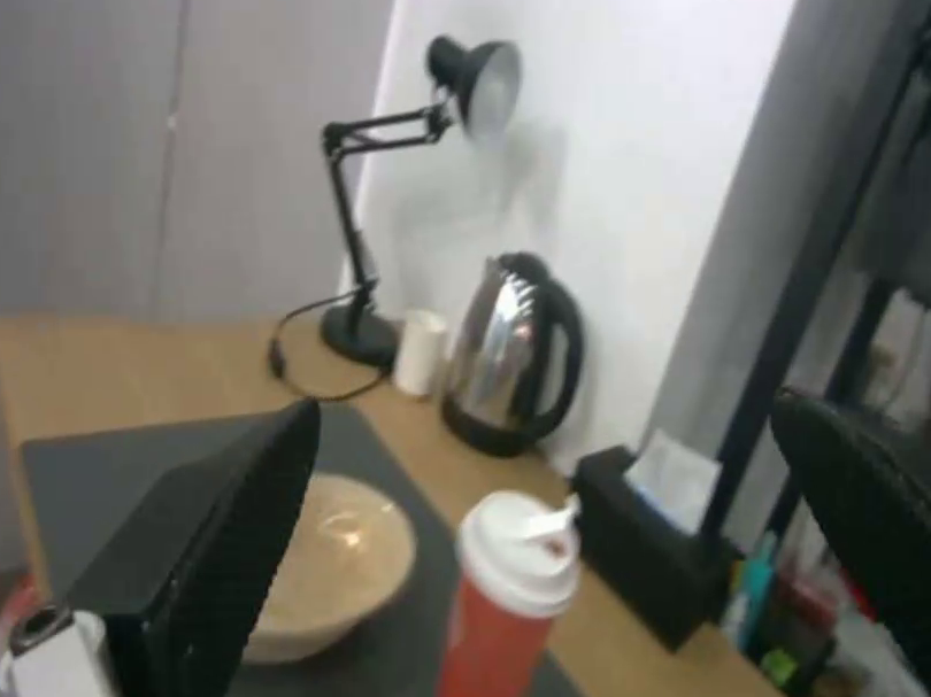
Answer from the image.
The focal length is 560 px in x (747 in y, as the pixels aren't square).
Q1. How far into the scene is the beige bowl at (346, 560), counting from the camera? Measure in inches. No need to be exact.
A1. Roughly 22 in

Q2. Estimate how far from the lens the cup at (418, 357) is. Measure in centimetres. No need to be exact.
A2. Roughly 94 cm

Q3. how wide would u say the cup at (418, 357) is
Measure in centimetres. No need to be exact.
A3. Roughly 7 cm

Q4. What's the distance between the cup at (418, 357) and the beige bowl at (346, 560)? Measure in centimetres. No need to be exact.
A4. Roughly 41 cm

